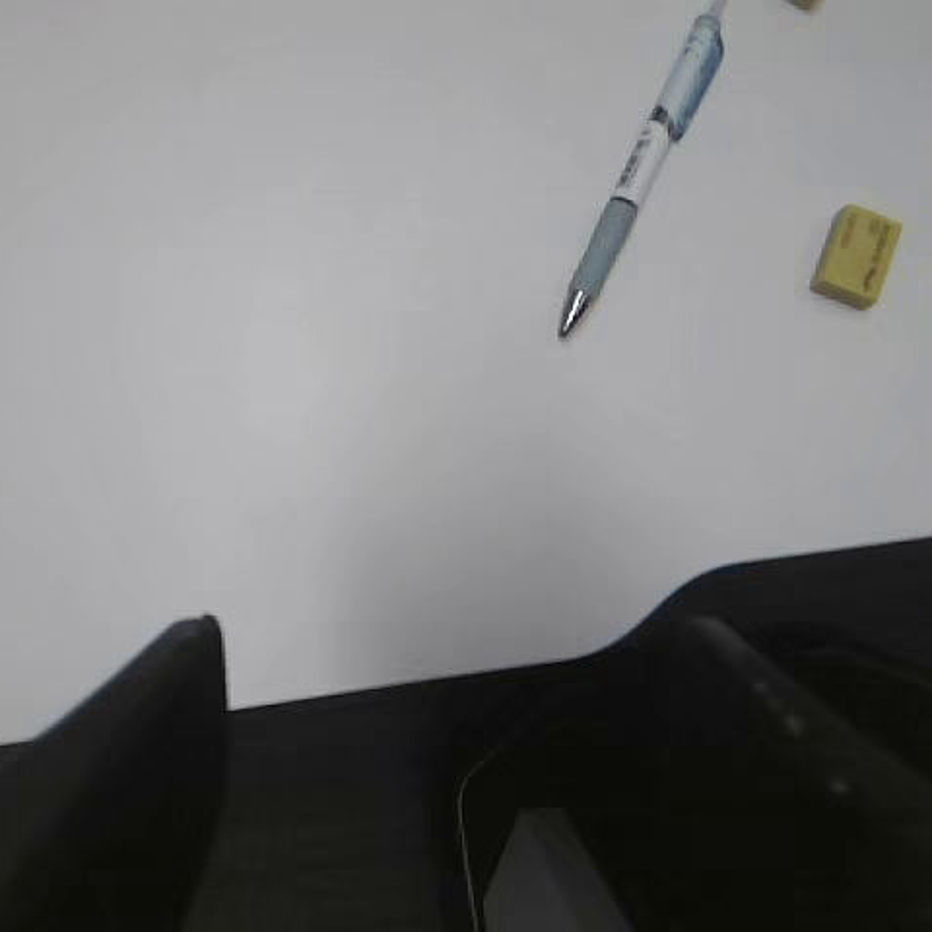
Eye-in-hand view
How far should the jaws open to grab the small yellow eraser @ (855, 263) in cm? No need to be exact.
Answer:
2 cm
